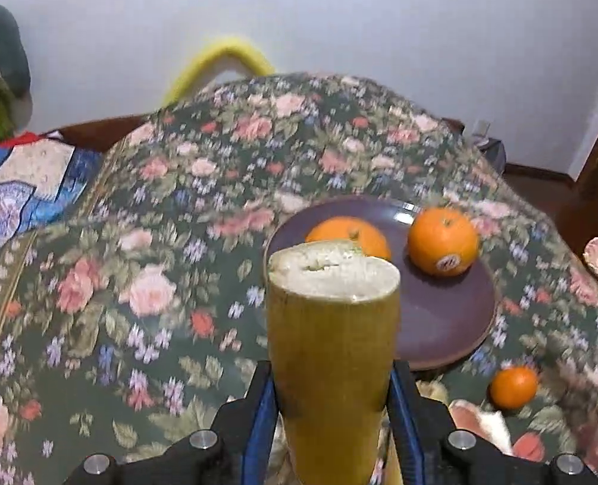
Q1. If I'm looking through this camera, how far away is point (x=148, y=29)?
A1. 1.153 meters

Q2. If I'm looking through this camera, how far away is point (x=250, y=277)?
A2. 0.284 meters

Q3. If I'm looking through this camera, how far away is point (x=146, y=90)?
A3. 1.317 meters

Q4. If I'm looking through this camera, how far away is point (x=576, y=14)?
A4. 1.190 meters

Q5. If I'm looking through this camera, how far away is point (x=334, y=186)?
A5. 0.460 meters

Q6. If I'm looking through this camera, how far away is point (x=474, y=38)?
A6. 1.330 meters

